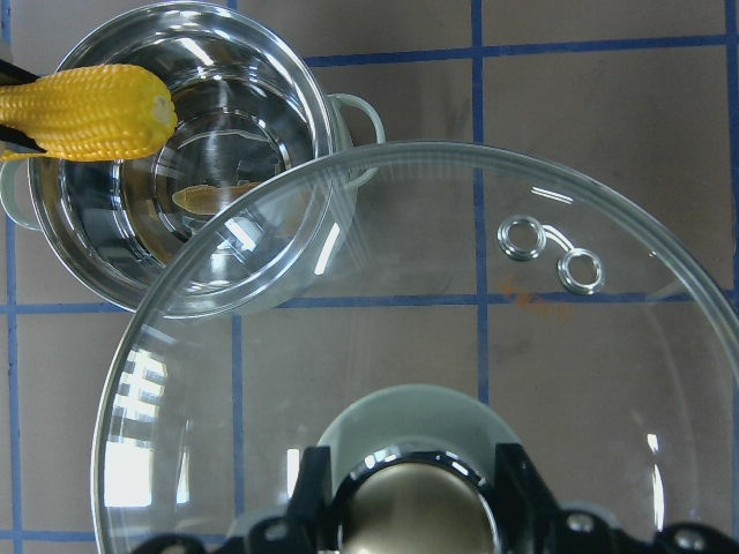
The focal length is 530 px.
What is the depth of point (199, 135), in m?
0.50
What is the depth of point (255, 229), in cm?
21.2
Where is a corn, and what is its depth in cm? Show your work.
Position in the image: (98, 112)
Endpoints: (88, 67), (88, 161)
Size in the image = 161 - 67 = 94 px
Physical size ~ 5.8 cm
Distance from the camera = focal length * physical size / size in the image = 530 * 5.8 / 94 = 32.7 cm
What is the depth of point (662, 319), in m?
0.47
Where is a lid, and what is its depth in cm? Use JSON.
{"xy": [486, 274], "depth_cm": 49.9}
